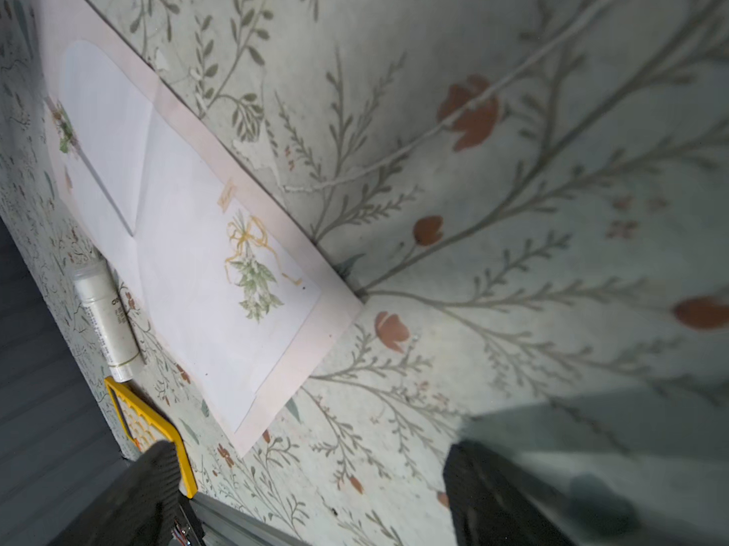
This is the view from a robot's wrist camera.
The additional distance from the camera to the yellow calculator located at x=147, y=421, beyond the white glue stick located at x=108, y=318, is 2.0 inches.
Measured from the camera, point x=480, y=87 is 2.7 inches away.
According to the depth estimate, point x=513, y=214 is 2.9 inches from the camera.
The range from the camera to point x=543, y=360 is 3.2 inches.
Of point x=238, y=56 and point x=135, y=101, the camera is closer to point x=238, y=56.
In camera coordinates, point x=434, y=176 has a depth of 3.1 inches.
